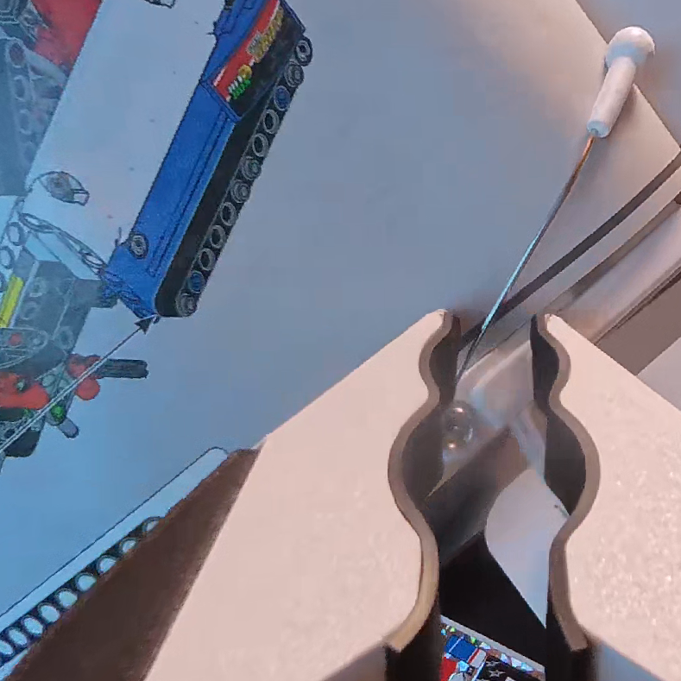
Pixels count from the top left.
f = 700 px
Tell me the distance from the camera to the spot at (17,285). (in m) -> 0.160 meters.
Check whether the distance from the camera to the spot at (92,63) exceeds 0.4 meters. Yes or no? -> No.
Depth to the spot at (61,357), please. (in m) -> 0.162 meters.
